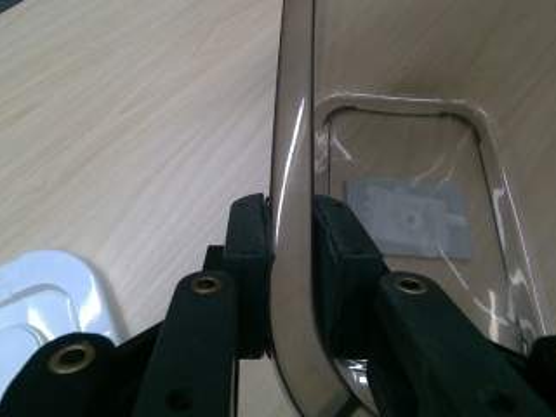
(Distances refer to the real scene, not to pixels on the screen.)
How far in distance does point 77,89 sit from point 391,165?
0.772ft

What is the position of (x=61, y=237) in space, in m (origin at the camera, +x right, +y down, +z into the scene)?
(-0.132, 0.017, 0.221)

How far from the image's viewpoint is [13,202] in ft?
0.755

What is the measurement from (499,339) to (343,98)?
0.180 metres

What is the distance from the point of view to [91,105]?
0.881ft

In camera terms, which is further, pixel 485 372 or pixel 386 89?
pixel 386 89

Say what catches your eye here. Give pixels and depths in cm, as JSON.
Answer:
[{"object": "grey sticker", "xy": [409, 216], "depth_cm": 23.6}]

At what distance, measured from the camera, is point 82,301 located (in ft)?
0.639

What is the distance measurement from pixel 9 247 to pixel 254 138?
6.61 inches

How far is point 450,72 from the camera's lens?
294 mm

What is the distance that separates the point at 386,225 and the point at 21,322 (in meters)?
0.213

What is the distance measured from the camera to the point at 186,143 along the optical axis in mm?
256

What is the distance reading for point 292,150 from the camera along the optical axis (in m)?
0.086

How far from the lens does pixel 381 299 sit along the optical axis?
0.071 meters

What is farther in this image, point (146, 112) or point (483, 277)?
point (146, 112)

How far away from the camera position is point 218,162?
0.250m

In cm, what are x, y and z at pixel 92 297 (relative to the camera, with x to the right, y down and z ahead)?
(-9.9, 4.8, 19.6)

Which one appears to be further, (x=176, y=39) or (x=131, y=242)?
(x=176, y=39)
